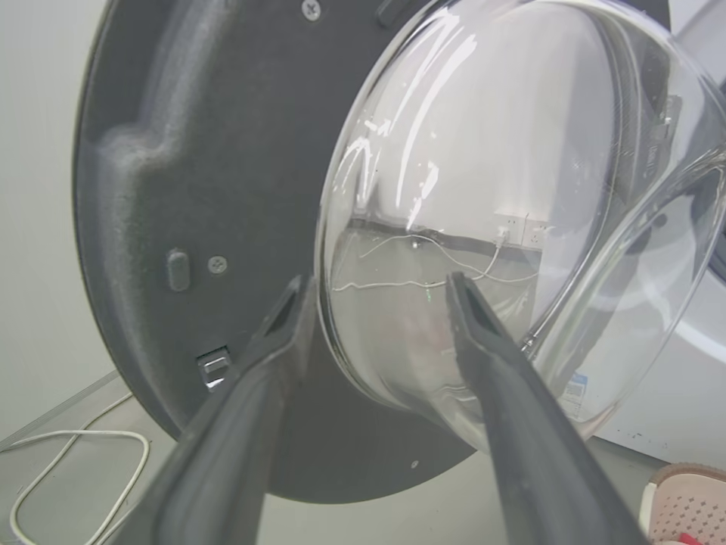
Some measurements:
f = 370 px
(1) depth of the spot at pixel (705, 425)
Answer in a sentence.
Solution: Its depth is about 46.4 centimetres.
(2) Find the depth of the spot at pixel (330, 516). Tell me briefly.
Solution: About 57.4 centimetres from the camera.
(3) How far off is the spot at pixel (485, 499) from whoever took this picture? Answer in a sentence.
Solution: It's 55.5 centimetres away.
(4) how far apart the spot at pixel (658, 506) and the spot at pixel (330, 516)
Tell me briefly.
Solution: About 44.5 centimetres apart.
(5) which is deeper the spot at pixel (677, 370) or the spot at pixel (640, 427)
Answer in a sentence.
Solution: I think the spot at pixel (640, 427).
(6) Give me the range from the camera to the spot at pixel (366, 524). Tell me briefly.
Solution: Around 55.8 centimetres.
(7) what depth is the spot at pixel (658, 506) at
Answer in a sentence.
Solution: It's roughly 41.9 centimetres from the lens.
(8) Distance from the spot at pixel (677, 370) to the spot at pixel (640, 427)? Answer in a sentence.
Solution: They're about 12.7 centimetres apart.
